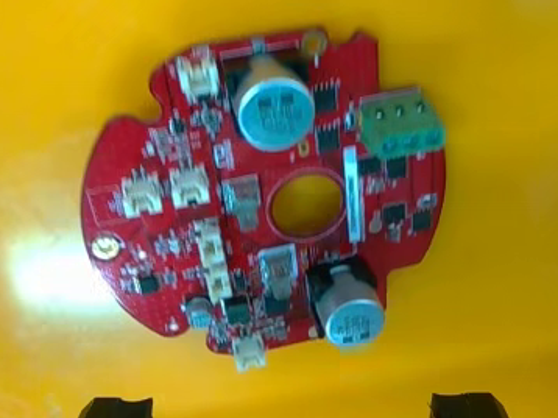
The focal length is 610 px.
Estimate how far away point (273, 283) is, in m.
0.161
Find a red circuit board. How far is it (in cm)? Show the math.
Location: (151, 265)
Edge pixels: (81, 218), (445, 166)
Apparent size = sqrt((445 - 81)**2 + (218 - 166)**2) = 368 px
Actual size ~ 9.1 cm
Depth = focal length * actual size / apparent size = 610 * 9.1 / 368 = 15.1 cm
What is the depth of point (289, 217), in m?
0.157
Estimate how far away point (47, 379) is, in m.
0.188
